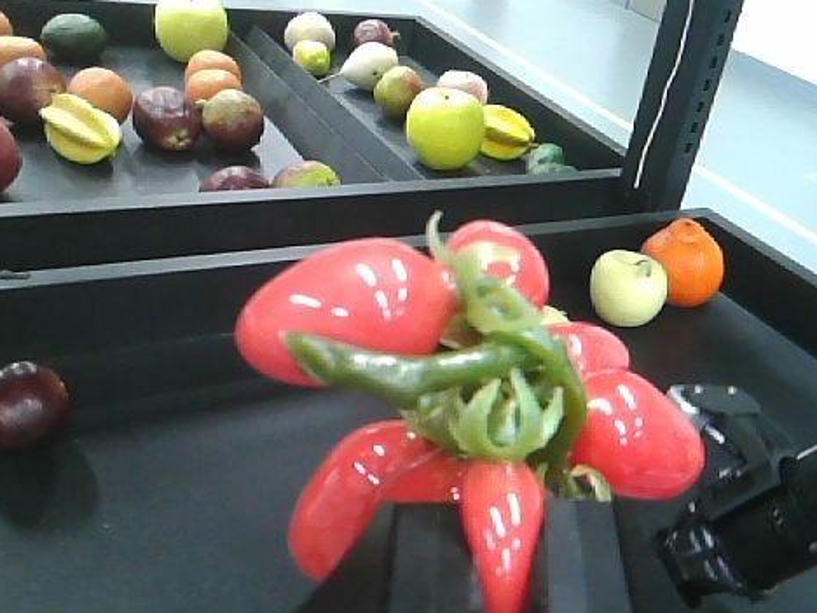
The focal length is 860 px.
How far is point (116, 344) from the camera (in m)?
0.725
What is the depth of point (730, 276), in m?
1.008
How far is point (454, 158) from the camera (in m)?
1.145
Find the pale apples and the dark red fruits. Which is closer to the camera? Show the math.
Pale apples: pixel (627, 287), depth ≈ 86.6 cm
Dark red fruits: pixel (14, 402), depth ≈ 58.1 cm
Comparison: 58.1 < 86.6
Closer to the camera: dark red fruits
